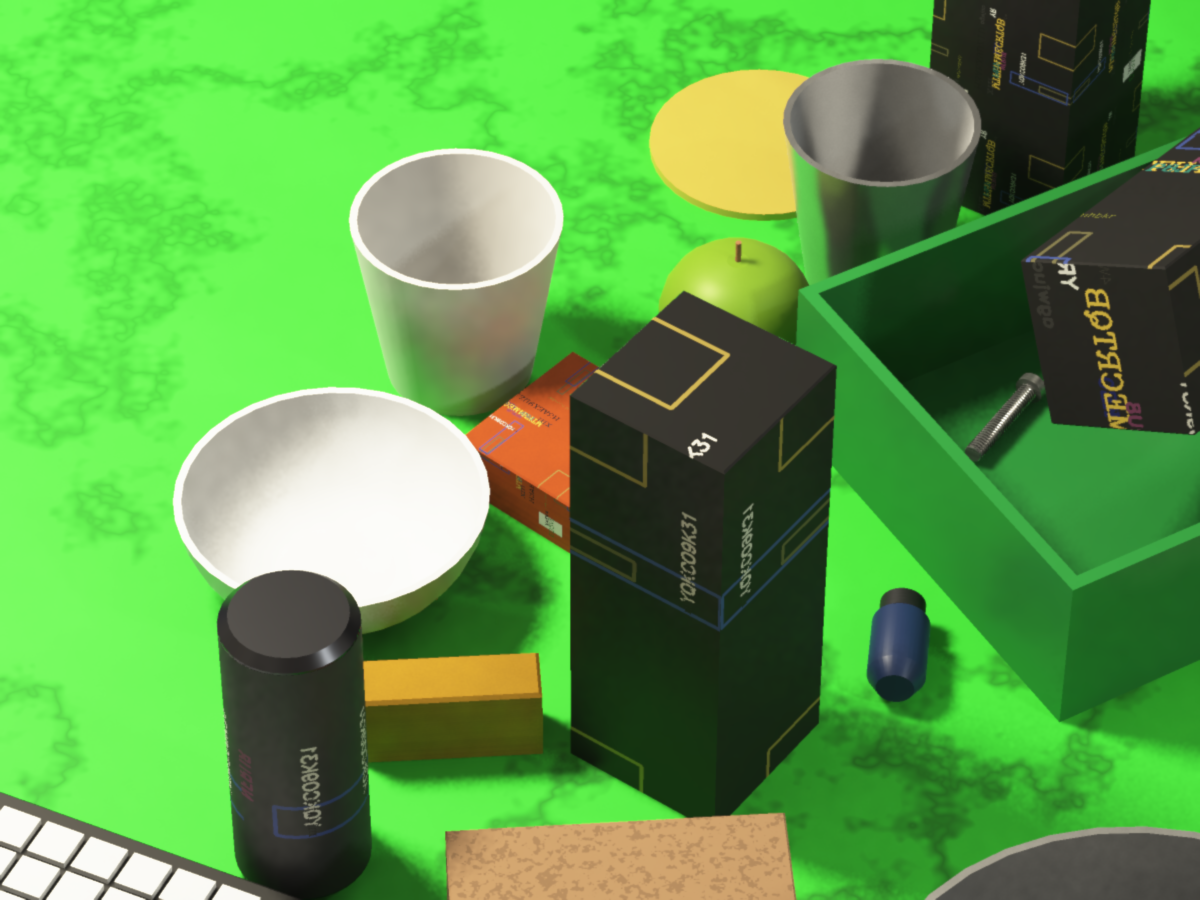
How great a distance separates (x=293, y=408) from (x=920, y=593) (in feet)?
0.881

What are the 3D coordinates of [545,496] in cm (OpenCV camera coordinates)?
(-2.2, 1.9, 192.6)

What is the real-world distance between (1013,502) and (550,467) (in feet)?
0.635

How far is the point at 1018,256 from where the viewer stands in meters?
1.995

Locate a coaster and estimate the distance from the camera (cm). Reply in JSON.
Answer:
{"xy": [729, 144], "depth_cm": 211.9}

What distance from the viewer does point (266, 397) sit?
200.5 cm

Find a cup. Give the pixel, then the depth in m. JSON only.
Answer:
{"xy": [876, 160], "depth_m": 2.055}

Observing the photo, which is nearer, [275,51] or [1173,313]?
[1173,313]

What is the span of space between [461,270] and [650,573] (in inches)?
12.03

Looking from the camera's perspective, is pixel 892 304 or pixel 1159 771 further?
pixel 892 304

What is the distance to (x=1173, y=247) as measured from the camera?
185.1 cm

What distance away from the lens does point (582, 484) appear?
174.9 centimetres

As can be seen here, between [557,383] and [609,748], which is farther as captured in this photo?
[557,383]

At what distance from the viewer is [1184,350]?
1848mm

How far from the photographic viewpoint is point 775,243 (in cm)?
207.7

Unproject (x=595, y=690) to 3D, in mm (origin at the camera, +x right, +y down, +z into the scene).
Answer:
(-2, 93, 1821)

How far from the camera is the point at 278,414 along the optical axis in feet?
6.362

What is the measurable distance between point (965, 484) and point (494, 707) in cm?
20.8

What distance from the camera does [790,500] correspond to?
5.747 feet
